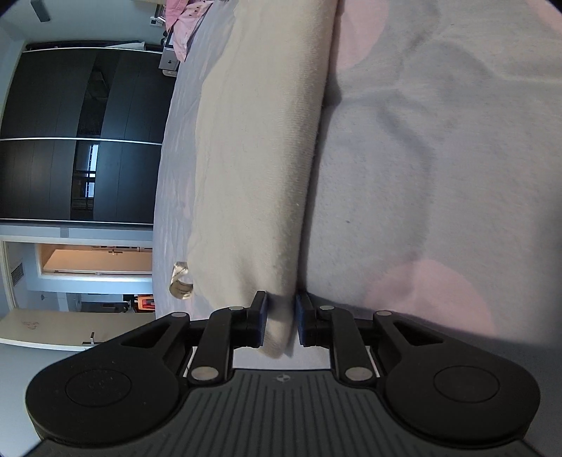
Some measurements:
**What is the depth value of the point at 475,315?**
Roughly 63 mm.

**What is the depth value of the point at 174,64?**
Roughly 1597 mm.

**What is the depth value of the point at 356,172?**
Roughly 113 mm.

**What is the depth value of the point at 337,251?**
Roughly 125 mm.

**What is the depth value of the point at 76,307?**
Roughly 3469 mm.

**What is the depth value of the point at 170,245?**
Roughly 682 mm.

